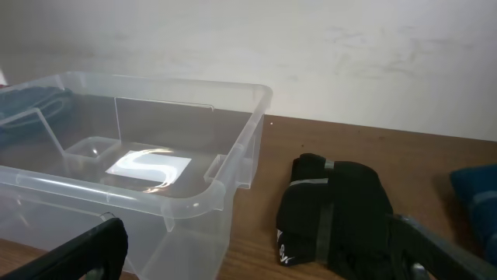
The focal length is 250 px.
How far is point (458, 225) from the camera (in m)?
0.324
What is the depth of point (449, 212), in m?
0.344
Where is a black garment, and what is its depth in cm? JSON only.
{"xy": [335, 206], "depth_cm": 28.1}
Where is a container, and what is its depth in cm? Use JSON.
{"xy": [130, 148], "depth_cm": 47.7}
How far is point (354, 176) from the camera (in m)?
0.335
